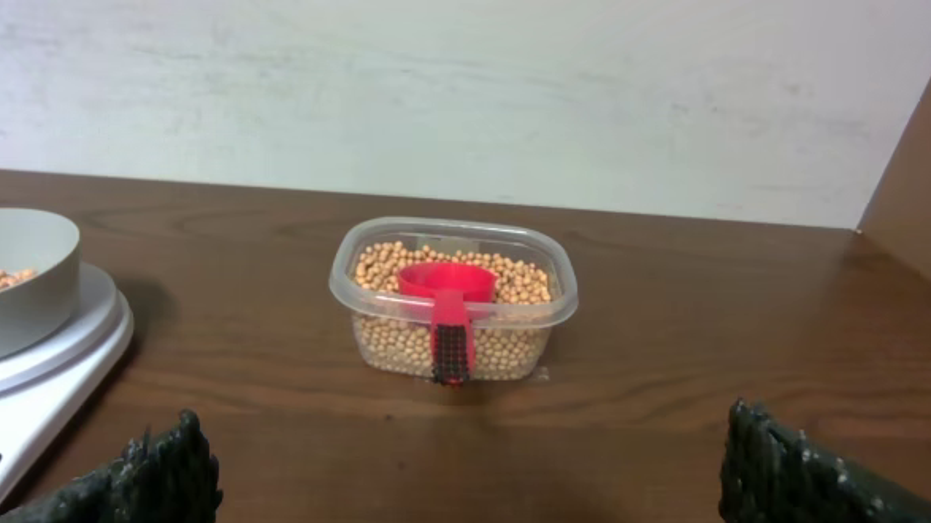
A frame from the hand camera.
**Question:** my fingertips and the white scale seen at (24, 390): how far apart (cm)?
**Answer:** 30.5 centimeters.

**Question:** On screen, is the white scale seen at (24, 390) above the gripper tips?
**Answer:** Yes.

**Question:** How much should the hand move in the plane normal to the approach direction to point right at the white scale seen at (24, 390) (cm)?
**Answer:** Left 24.1 centimeters, down 10.1 centimeters.

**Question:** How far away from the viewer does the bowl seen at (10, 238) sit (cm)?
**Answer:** 32.8 centimeters.

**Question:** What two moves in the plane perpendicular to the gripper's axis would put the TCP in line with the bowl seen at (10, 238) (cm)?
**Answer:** Left 29.0 centimeters, down 3.9 centimeters.

